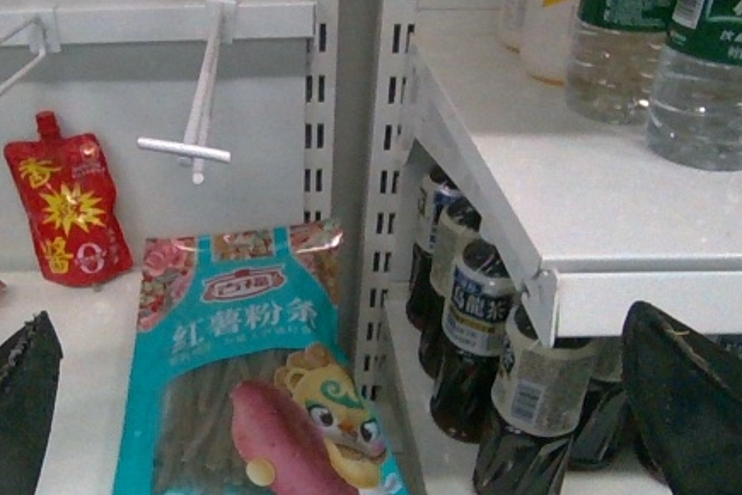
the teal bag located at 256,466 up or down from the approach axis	down
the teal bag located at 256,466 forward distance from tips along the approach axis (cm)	22
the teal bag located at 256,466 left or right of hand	left
